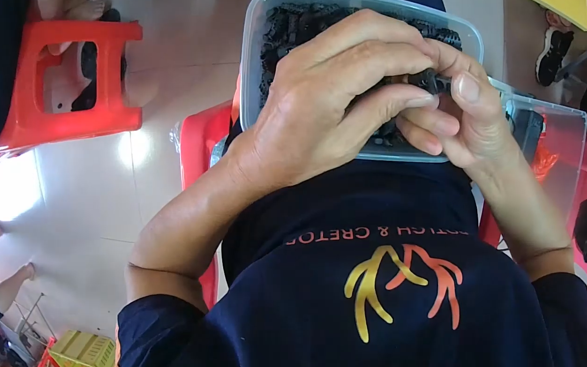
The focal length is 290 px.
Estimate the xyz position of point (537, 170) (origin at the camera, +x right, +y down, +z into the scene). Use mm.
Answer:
(586, -35, 514)

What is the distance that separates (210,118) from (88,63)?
2.463 feet

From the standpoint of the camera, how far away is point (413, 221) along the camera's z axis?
0.260m

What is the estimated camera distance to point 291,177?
0.186 m

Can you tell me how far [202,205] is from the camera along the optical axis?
0.223m

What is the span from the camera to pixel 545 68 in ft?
2.121

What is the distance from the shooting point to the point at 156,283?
0.249 metres

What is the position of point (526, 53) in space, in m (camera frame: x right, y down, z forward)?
(0.758, -0.446, 0.653)

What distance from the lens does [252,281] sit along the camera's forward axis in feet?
0.621

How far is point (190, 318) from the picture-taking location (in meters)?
0.193

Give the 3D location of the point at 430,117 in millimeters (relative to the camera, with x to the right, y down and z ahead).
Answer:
(92, -45, 177)

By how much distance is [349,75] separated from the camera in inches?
5.16

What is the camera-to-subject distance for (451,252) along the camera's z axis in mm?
186
